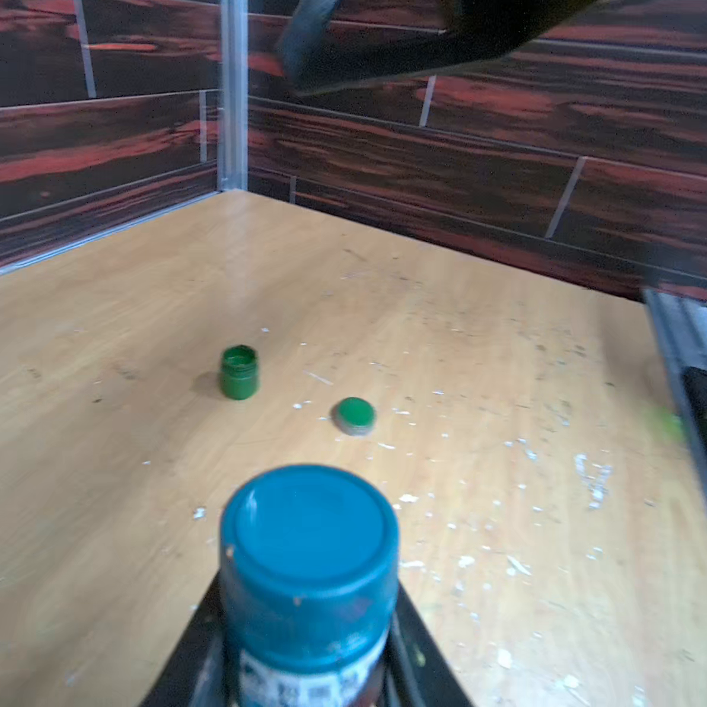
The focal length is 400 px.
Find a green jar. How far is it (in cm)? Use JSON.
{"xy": [241, 372], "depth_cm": 33.1}
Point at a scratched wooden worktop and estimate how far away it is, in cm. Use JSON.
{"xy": [21, 456], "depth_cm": 28.3}
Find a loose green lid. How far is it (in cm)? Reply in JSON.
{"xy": [354, 417], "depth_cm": 32.7}
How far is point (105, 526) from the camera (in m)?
0.25
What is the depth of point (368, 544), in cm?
6.4
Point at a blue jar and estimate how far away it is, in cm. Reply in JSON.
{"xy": [309, 549], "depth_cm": 6.3}
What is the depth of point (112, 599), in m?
0.22
